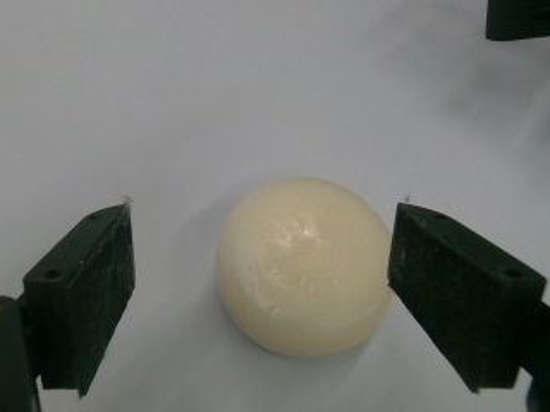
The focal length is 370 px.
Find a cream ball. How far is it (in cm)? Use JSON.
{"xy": [303, 249], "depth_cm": 13.0}
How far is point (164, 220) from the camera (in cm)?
17.3
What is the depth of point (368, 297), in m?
0.13
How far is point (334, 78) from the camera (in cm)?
23.3
